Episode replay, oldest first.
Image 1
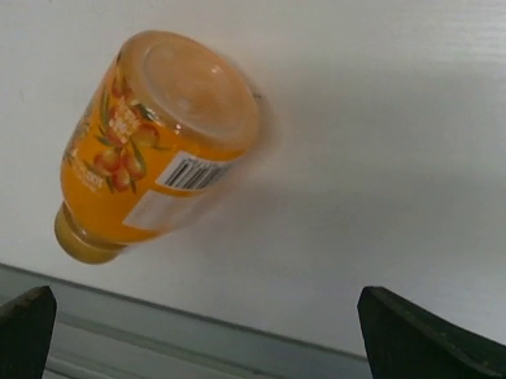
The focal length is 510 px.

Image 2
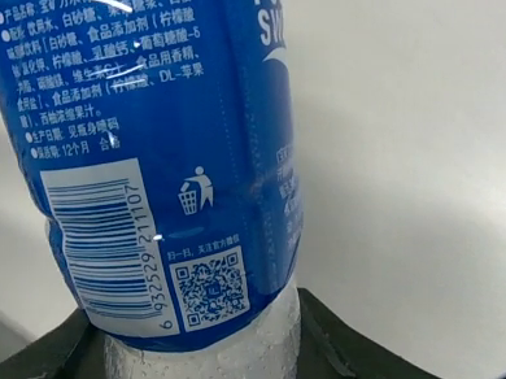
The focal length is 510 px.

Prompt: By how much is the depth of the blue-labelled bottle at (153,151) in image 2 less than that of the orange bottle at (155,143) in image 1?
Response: 9.6 centimetres

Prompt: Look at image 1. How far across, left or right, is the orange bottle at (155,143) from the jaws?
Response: left: 1.8 centimetres

